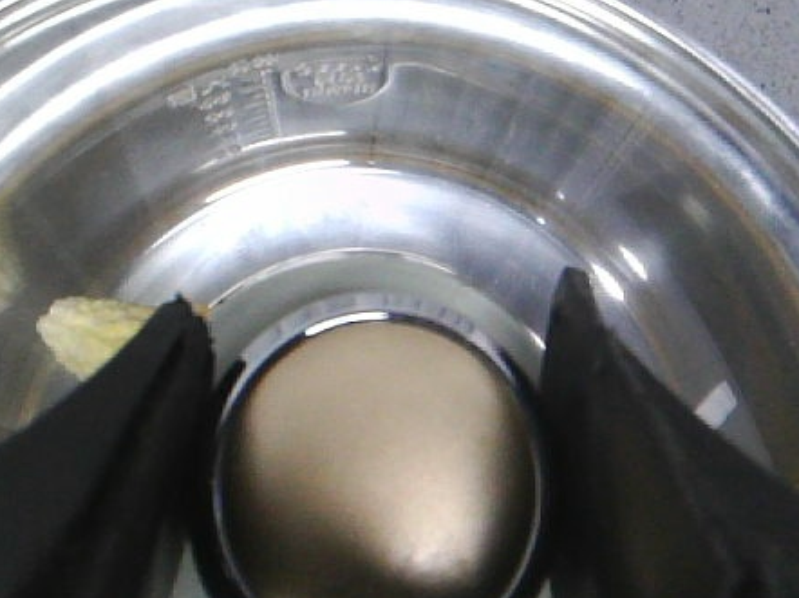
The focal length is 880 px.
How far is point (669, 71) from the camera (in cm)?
20.2
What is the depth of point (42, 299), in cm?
22.4
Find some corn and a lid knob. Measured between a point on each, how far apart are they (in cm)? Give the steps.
Corn: at (96, 331), depth ~ 22.9 cm
Lid knob: at (380, 477), depth ~ 10.0 cm
Gap across the image ~ 7.5 cm
Depth gap = 22.9 - 10.0 = 12.9 cm
Distance = sqrt(gap across the image**2 + depth gap**2) = sqrt(7.5**2 + 12.9**2) = 14.9 cm
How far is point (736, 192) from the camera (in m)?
0.202
